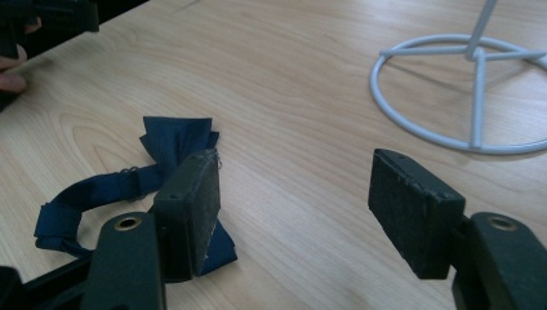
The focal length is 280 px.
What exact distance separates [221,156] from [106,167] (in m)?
0.09

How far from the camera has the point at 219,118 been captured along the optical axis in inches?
8.77

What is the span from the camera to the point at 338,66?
247 mm

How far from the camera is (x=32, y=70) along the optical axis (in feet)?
1.03

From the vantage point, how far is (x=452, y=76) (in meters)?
0.22

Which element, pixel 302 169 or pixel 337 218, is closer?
pixel 337 218

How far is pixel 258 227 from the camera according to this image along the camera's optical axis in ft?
0.52

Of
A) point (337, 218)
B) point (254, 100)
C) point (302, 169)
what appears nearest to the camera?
point (337, 218)

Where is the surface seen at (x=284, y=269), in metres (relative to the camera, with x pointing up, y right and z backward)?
(-0.059, 0.006, -0.143)

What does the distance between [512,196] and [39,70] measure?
44.0 cm

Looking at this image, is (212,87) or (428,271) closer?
(428,271)

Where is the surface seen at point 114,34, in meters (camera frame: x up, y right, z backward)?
(0.150, -0.198, -0.348)

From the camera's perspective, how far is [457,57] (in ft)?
0.77

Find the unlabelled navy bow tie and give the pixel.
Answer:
(168, 145)

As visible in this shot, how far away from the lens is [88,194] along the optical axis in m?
0.17

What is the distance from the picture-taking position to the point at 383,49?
255 millimetres

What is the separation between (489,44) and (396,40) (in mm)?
74

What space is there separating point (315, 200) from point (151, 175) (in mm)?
107
